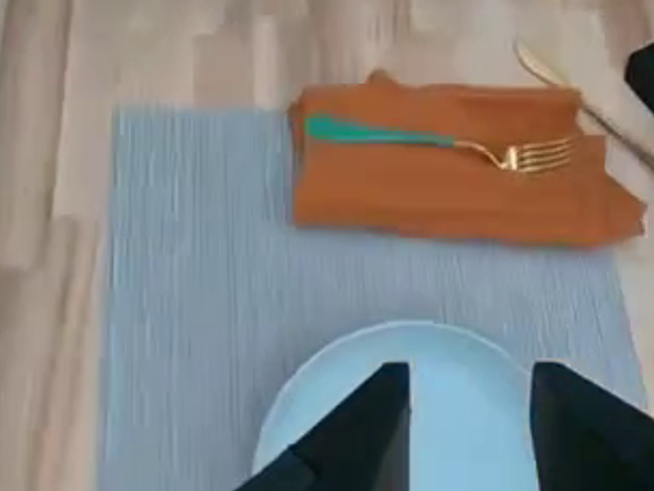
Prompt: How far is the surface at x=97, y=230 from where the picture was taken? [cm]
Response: About 46.8 cm

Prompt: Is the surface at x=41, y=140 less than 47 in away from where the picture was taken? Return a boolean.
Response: True

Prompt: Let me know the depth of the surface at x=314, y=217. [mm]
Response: About 478 mm

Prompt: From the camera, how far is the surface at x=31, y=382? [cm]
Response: About 42.2 cm

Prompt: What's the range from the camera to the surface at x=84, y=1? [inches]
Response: About 21.4 in

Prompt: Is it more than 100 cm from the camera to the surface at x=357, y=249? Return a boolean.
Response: False

